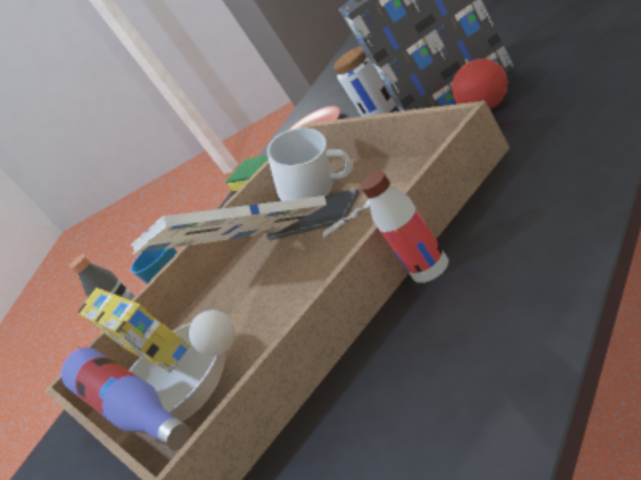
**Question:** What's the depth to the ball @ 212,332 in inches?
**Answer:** Approximately 31.9 in

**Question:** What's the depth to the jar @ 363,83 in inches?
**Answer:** Approximately 47.5 in

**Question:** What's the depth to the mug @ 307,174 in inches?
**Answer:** Approximately 41.8 in

